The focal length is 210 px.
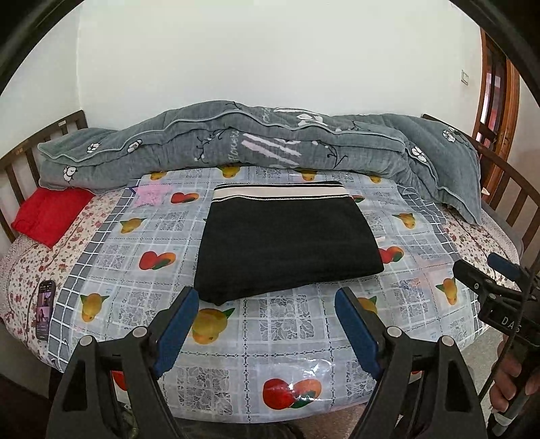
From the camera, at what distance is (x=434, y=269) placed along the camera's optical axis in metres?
0.344

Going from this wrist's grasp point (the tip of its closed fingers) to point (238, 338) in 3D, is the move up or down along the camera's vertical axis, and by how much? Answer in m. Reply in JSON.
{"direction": "down", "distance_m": 0.113}

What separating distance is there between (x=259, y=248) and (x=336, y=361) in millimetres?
224

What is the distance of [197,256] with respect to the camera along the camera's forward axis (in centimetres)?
38.2

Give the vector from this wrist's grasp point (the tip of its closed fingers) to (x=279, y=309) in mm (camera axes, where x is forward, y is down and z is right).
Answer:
(174, 82, 19)

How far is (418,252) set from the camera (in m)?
0.390

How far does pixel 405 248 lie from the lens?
0.404 meters

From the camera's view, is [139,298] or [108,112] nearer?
[139,298]

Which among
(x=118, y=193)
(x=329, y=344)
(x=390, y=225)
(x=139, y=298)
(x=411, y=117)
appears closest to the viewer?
(x=329, y=344)

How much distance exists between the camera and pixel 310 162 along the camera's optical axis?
1.934 feet

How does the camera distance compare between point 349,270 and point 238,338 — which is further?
point 349,270

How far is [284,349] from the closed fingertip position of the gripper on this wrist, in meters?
0.180

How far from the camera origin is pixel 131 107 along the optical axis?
0.680 meters

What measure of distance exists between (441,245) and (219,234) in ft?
1.815

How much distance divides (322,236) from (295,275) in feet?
0.327

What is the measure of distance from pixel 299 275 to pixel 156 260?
0.902 feet

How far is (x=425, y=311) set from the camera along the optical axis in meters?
0.287

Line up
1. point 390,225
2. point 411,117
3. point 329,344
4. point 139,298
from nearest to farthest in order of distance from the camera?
point 329,344, point 139,298, point 390,225, point 411,117

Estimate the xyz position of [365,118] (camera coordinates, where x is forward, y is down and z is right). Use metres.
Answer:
(0.715, -0.496, 0.423)

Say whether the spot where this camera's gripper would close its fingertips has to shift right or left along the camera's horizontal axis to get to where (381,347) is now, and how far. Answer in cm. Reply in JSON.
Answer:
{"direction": "right", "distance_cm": 4.7}

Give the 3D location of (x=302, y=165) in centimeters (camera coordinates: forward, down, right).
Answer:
(59.8, -20.6, 10.8)

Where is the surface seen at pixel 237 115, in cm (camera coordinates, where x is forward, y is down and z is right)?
(55.6, -36.2, -8.9)

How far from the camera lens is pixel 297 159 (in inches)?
22.90

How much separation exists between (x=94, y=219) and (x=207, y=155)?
412 millimetres

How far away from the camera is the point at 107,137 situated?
59.1 centimetres

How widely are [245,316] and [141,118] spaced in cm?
95.6
